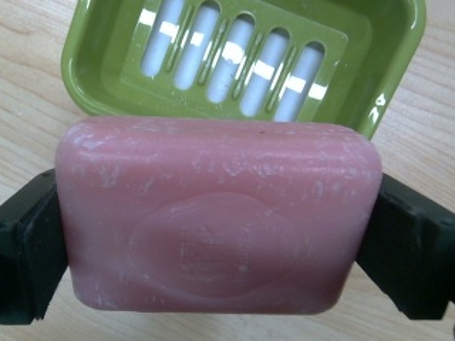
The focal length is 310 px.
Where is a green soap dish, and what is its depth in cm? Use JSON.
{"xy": [283, 60], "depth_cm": 13.8}
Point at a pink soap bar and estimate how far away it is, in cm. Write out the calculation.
Location: (216, 209)
Endpoints: (62, 212), (367, 218)
Size in the image = sqrt((367 - 62)**2 + (218 - 212)**2) = 305 px
Real size ~ 7.2 cm
Depth = focal length * real size / size in the image = 310 * 7.2 / 305 = 7.3 cm
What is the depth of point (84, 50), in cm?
12.6
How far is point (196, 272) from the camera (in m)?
0.07
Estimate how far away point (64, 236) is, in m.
0.08
